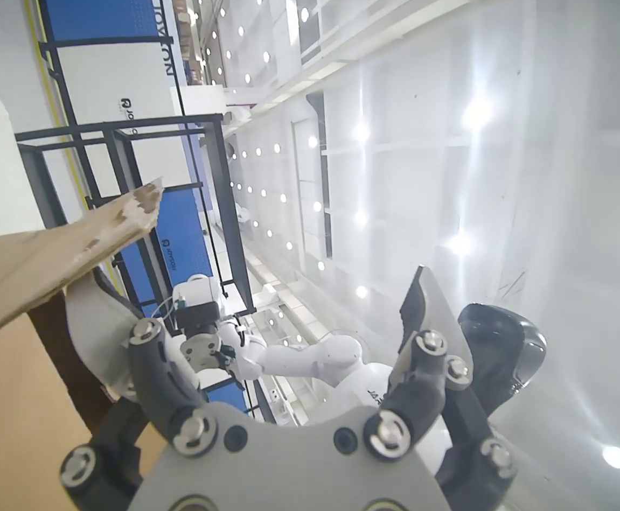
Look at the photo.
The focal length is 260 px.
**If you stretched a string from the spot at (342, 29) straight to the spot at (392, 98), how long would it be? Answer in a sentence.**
The spot at (342, 29) and the spot at (392, 98) sit about 1.46 metres from each other.

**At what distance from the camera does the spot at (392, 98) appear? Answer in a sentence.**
Looking through the camera, the spot at (392, 98) is about 4.64 metres away.

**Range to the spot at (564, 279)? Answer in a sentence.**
From the viewpoint of this photo, the spot at (564, 279) is 3.04 metres away.

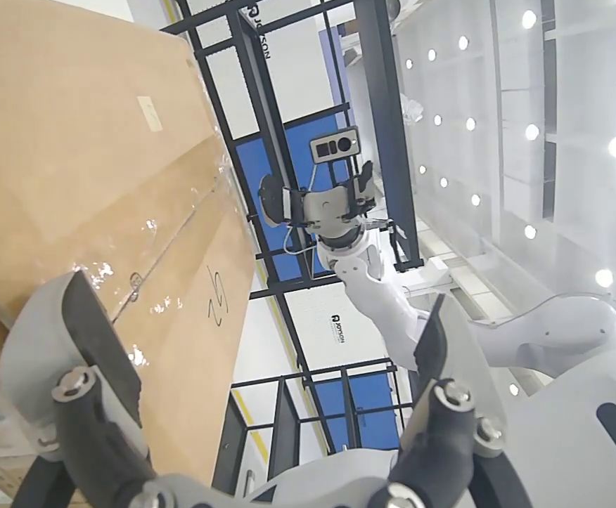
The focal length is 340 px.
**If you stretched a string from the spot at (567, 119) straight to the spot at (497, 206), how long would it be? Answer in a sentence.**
The spot at (567, 119) and the spot at (497, 206) sit about 1.41 metres from each other.

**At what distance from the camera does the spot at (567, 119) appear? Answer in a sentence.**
Looking through the camera, the spot at (567, 119) is about 4.41 metres away.

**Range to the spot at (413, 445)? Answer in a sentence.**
From the viewpoint of this photo, the spot at (413, 445) is 0.07 metres away.

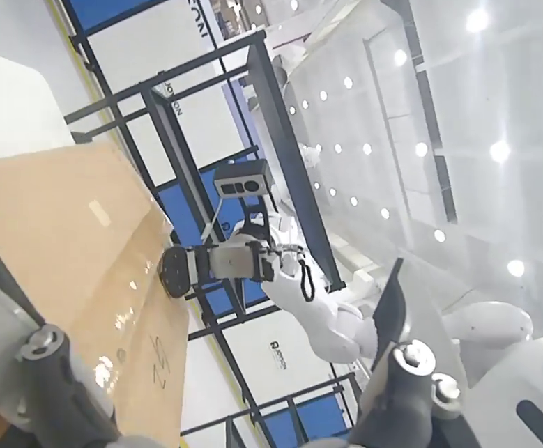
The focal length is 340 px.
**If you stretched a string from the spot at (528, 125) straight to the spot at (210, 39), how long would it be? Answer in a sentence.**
The spot at (528, 125) and the spot at (210, 39) sit about 4.06 metres from each other.

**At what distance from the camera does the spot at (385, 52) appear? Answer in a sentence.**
Looking through the camera, the spot at (385, 52) is about 5.38 metres away.

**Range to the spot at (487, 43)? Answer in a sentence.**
From the viewpoint of this photo, the spot at (487, 43) is 4.44 metres away.

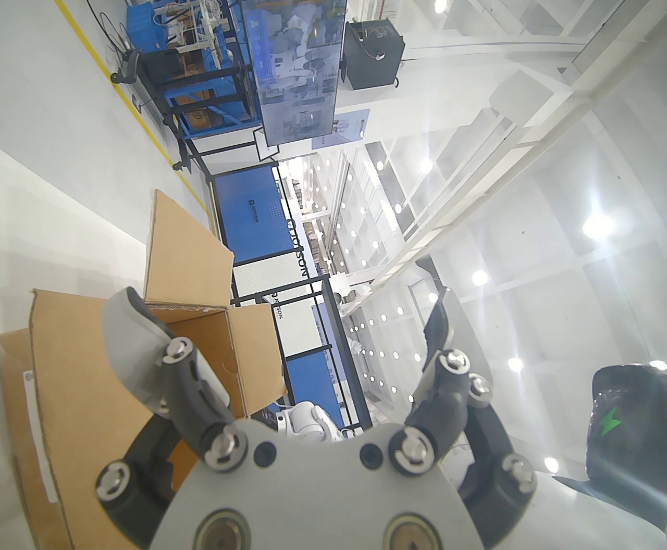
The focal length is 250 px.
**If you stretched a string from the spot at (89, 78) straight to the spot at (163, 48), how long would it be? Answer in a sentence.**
The spot at (89, 78) and the spot at (163, 48) sit about 1.28 metres from each other.

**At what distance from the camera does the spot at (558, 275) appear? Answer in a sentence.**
Looking through the camera, the spot at (558, 275) is about 3.91 metres away.

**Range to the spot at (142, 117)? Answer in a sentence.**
From the viewpoint of this photo, the spot at (142, 117) is 1.97 metres away.

